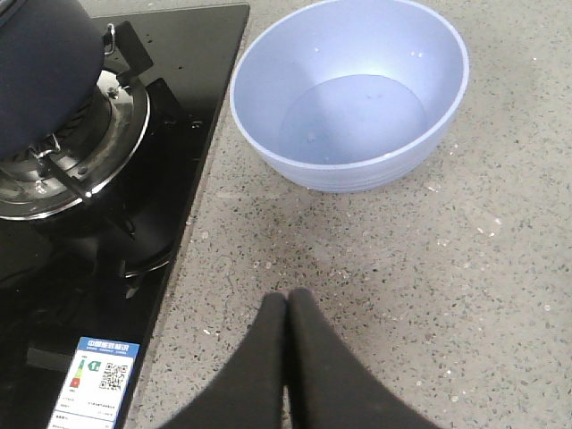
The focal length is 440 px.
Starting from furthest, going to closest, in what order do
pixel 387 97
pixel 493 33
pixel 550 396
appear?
pixel 493 33
pixel 387 97
pixel 550 396

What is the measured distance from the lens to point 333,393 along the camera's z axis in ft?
0.226

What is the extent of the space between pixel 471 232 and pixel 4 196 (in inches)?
14.45

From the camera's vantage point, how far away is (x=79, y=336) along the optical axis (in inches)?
11.59

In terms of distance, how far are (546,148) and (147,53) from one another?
1.102 ft

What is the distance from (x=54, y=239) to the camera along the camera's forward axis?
1.126ft

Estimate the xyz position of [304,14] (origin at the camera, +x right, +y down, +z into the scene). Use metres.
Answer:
(0.011, -0.139, 0.321)

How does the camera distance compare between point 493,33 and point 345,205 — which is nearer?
point 345,205

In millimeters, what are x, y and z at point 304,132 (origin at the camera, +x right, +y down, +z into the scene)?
(11, -56, 336)

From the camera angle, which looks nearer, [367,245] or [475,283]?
[475,283]

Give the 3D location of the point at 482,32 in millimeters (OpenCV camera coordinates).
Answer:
(160, -143, 367)

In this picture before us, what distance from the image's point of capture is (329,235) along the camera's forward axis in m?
0.301

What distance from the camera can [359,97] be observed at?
34.1cm

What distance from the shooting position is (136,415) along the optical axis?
26.6 cm

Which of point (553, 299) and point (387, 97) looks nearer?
point (553, 299)

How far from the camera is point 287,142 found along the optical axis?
331 mm

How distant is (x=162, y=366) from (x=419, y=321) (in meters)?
0.162

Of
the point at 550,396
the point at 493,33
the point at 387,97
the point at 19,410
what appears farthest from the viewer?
the point at 493,33

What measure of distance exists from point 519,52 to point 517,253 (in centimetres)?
17.5

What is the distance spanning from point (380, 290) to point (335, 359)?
0.202 meters

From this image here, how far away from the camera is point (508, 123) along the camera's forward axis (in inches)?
12.41

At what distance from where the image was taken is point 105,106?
1.260 feet

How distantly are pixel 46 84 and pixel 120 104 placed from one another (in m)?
0.106
